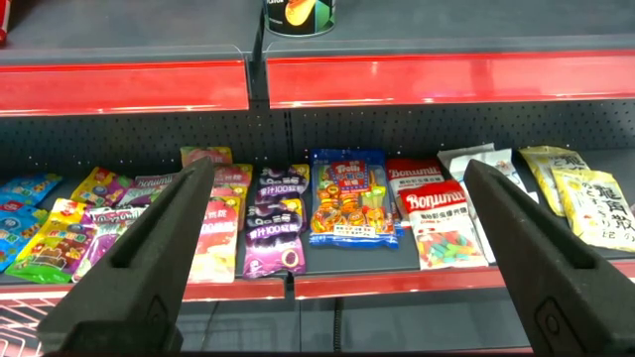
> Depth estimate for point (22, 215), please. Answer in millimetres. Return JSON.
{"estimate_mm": 670}
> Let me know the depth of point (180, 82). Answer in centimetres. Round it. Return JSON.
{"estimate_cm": 26}
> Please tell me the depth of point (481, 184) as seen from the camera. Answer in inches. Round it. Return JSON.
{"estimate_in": 4}
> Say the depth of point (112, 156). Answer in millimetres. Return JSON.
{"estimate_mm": 713}
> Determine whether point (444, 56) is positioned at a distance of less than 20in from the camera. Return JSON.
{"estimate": true}
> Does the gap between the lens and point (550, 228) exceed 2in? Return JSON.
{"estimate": true}
